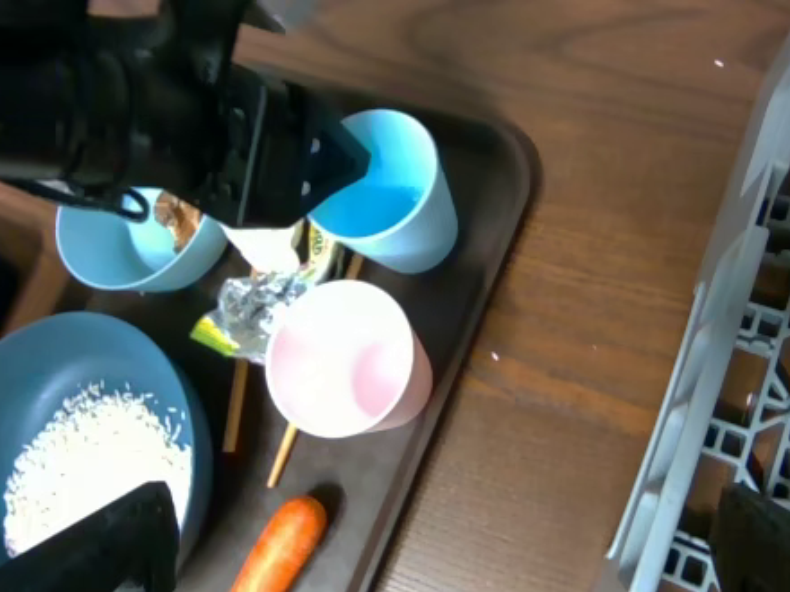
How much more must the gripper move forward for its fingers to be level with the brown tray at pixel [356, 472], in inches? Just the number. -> 8.3
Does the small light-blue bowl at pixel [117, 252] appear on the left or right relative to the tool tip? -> left
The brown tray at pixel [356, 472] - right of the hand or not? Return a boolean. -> false
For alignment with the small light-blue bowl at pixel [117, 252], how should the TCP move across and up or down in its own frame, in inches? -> 9.7 to the left, 2.3 down
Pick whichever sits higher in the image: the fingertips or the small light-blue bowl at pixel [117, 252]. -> the small light-blue bowl at pixel [117, 252]
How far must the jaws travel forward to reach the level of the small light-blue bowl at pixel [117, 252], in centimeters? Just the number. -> 33.1
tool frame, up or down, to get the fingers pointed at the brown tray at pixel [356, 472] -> down
